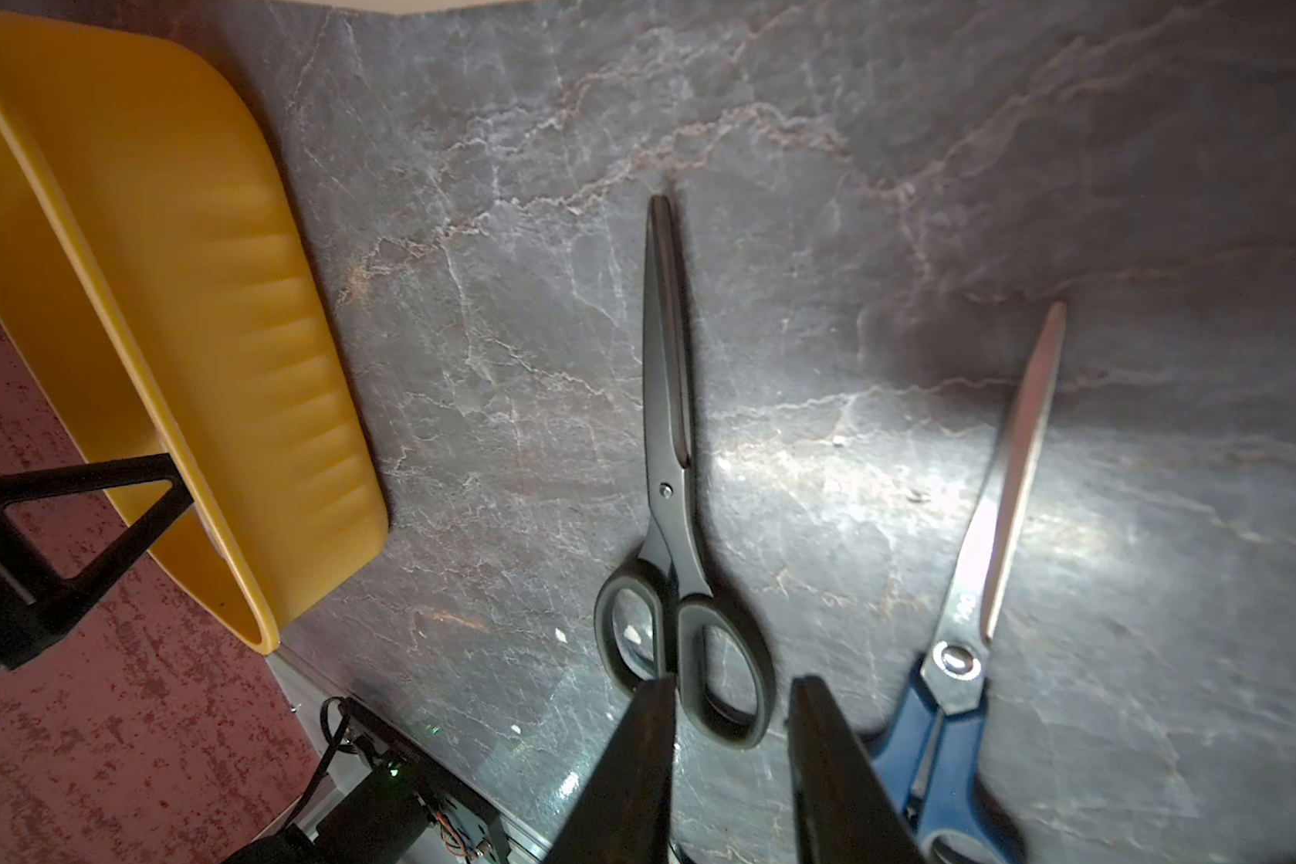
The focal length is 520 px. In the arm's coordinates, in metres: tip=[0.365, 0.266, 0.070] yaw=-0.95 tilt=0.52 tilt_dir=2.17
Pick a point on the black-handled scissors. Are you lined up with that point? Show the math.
Black-handled scissors: pixel (664, 575)
Where the gripper would land: (833, 532)
Error right in the picture ≈ -0.053 m
Error up in the picture ≈ -0.032 m
Picture right, in the arm's axes = (cos(yaw), sin(yaw)) = (cos(-0.95), sin(-0.95)) = (0.582, -0.813)
Picture up, in the arm's axes = (-sin(yaw), cos(yaw)) = (0.813, 0.582)
Move = error right × picture right + error up × picture up = -0.053 × (0.582, -0.813) + (-0.032) × (0.813, 0.582) = (-0.057, 0.024) m
Target = tip + move = (0.365, 0.266) + (-0.057, 0.024) = (0.308, 0.290) m
Length of the move = √((-0.057)² + 0.024²) = 0.062 m
Lined up (within 0.02 m)? 0.062 ≥ 0.02, so no
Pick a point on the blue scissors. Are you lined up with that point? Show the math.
Blue scissors: pixel (942, 707)
Where the gripper would land: (833, 532)
Error right in the picture ≈ 0.035 m
Error up in the picture ≈ -0.039 m
Picture right, in the arm's axes = (cos(yaw), sin(yaw)) = (cos(-0.95), sin(-0.95)) = (0.582, -0.813)
Picture up, in the arm's axes = (-sin(yaw), cos(yaw)) = (0.813, 0.582)
Move = error right × picture right + error up × picture up = 0.035 × (0.582, -0.813) + (-0.039) × (0.813, 0.582) = (-0.011, -0.051) m
Target = tip + move = (0.365, 0.266) + (-0.011, -0.051) = (0.354, 0.215) m
Length of the move = √((-0.011)² + (-0.051)²) = 0.052 m
Lined up (within 0.02 m)? 0.052 ≥ 0.02, so no
